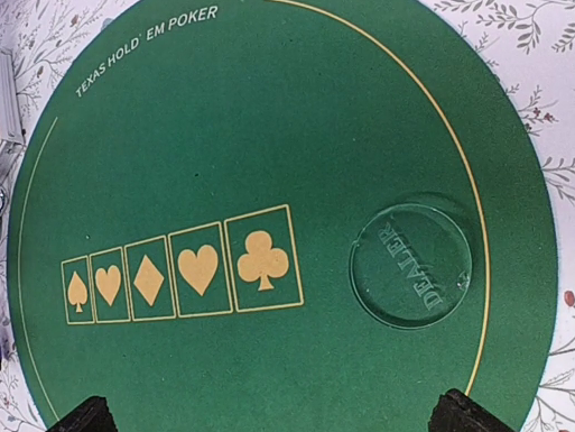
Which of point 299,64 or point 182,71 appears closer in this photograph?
point 299,64

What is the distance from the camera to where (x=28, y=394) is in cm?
32.1

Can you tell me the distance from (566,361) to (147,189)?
0.904ft

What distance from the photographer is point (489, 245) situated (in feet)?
0.541

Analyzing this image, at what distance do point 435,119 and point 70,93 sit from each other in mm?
324

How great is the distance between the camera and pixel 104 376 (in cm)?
26.3

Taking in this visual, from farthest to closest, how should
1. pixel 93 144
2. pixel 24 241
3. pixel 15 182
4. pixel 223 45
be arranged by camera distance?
1. pixel 15 182
2. pixel 24 241
3. pixel 93 144
4. pixel 223 45

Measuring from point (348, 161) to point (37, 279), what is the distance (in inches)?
12.29

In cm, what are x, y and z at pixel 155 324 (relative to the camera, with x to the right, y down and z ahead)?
(-9.0, 7.4, 24.3)

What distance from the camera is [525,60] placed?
0.163 meters

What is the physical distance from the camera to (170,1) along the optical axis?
270 mm

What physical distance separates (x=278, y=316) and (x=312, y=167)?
3.29 inches

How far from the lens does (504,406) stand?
5.97 inches

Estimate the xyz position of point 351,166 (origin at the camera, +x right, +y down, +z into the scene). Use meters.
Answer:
(0.033, -0.026, 0.197)

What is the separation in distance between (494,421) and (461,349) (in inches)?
4.02

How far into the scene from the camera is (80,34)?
329 mm

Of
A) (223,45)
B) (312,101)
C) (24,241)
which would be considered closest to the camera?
(312,101)

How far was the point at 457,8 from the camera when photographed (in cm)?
17.9

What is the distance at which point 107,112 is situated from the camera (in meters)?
0.286

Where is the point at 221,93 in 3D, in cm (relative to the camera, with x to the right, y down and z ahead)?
(-4.2, -7.9, 23.7)

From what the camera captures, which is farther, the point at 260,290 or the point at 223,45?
the point at 223,45

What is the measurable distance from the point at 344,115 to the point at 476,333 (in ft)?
0.431

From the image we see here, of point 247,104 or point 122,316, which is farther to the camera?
point 122,316
